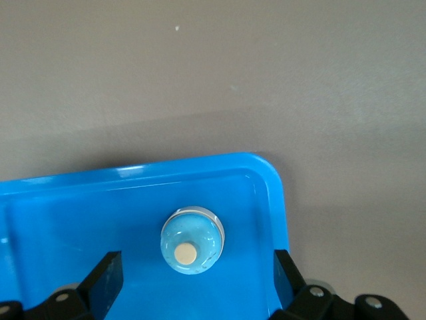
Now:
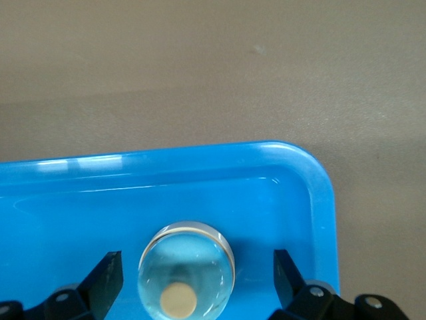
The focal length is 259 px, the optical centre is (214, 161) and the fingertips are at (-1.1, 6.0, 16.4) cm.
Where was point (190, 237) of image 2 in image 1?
[192, 216]
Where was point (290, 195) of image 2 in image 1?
[257, 186]
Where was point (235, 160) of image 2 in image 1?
[218, 166]
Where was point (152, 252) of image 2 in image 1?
[169, 225]
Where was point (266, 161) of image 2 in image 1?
[237, 166]
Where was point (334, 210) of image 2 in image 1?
[283, 196]
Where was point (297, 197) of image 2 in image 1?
[261, 188]
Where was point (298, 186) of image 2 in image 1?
[260, 181]
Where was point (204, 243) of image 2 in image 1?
[201, 219]
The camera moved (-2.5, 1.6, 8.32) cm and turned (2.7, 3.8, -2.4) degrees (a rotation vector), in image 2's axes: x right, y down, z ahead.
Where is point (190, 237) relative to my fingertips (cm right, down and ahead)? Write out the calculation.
Same point in image 1: (192, 216)
Lens distortion: small
With the camera's turn undone = (192, 216) rotated by (-2.7, -3.8, 2.4) degrees = (172, 228)
Disparity in x = 172 - 190 = -18 px
Pixels from centre = 172 - 214 = -42 px
Depth = (focal length × move right - pixels from centre × move ahead) / disparity = (259 × (-2.5) - (-42) × 8.32) / (-18) = (-647.5 - (-349.44)) / (-18) = -298.06 / (-18) = 16.6 cm
Right of the camera = (x - centre x) × depth / focal length = (190 - 214) × 16.6 / 259 = -1.5 cm
Down from the camera = (y - centre y) × depth / focal length = (237 - 161) × 16.6 / 259 = 4.9 cm
Offset = (right, down, depth) - fingertips = (-1.5, 4.9, 16.6) - (-1.1, 6.0, 16.4) = (-0.4, -1.1, 0.2) cm
Between the fingers? maybe
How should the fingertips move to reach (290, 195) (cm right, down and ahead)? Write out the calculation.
Same point in image 1: (257, 186)
Lens distortion: small
With the camera's turn undone = (257, 186) rotated by (-2.7, -3.8, 2.4) degrees = (238, 200)
Disparity in x = 238 - 290 = -52 px
Pixels from centre = 238 - 214 = 24 px
Depth = (focal length × move right - pixels from centre × move ahead) / disparity = (259 × (-2.5) - 24 × 8.32) / (-52) = (-647.5 - 199.68) / (-52) = -847.18 / (-52) = 16.3 cm
Right of the camera = (x - centre x) × depth / focal length = (290 - 214) × 16.3 / 259 = 4.8 cm
Down from the camera = (y - centre y) × depth / focal length = (195 - 161) × 16.3 / 259 = 2.1 cm
Offset = (right, down, depth) - fingertips = (4.8, 2.1, 16.3) - (-1.1, 6.0, 16.4) = (5.9, -3.9, -0.1) cm
Between the fingers? no
